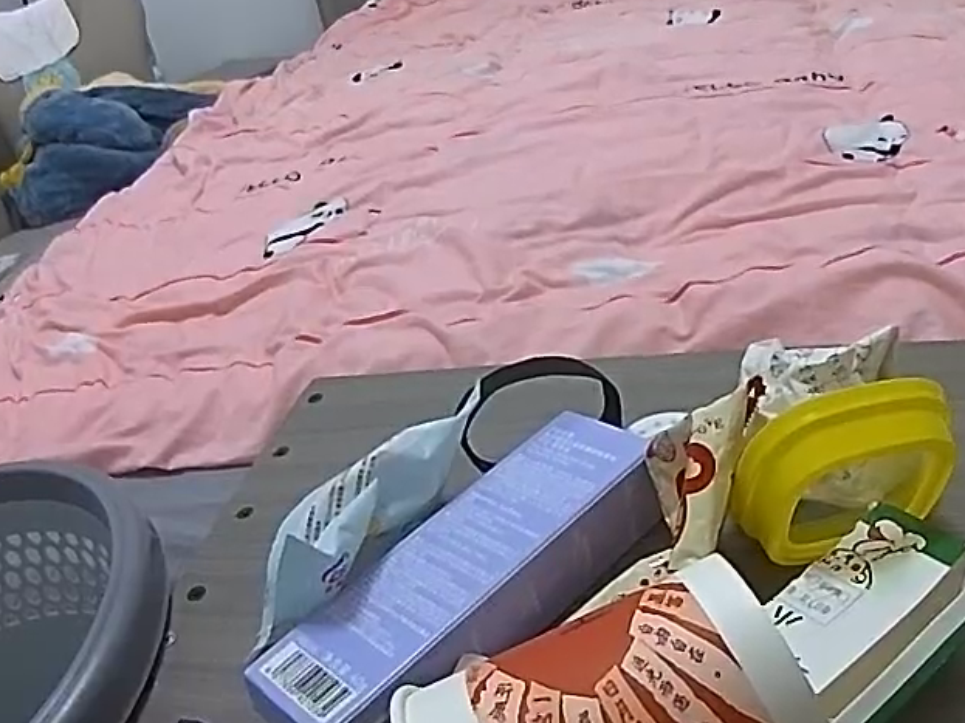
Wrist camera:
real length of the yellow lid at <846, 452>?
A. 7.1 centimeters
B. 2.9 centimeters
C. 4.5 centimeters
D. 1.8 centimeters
A
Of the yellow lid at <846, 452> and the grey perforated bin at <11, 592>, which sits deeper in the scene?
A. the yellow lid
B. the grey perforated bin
B
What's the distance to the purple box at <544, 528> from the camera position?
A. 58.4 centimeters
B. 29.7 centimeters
B
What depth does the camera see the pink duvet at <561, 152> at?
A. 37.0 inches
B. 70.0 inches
A
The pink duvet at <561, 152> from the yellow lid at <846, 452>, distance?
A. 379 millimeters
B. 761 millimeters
B
